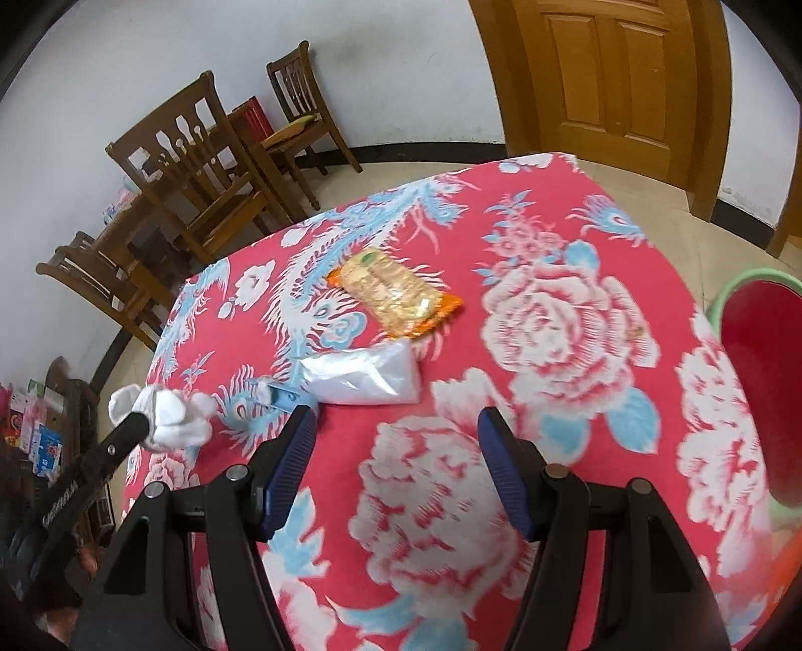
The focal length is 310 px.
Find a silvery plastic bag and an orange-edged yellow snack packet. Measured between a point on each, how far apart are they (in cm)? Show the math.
Silvery plastic bag: at (380, 374), depth ≈ 16.3 cm
Orange-edged yellow snack packet: at (405, 304), depth ≈ 20.2 cm
Gap in the image plane ≈ 4.3 cm
Depth gap = 20.2 - 16.3 = 3.9 cm
Distance = √(gap in the image plane² + depth gap²) = √(4.3² + 3.9²) = 5.8 cm
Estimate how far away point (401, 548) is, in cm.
13.2
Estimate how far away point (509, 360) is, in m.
0.17
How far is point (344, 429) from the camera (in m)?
0.18
